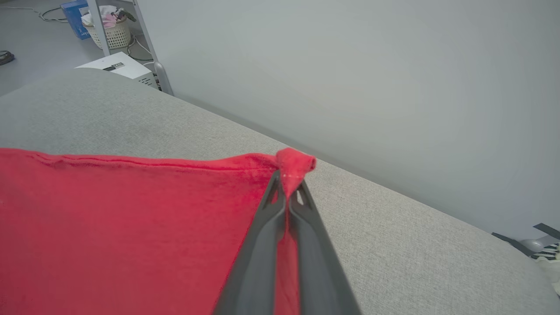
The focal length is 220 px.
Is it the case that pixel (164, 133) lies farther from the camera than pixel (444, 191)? no
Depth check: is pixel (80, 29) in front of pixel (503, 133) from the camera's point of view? no
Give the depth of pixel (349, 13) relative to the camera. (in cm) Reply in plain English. The camera is 35.4 centimeters from pixel (349, 13).
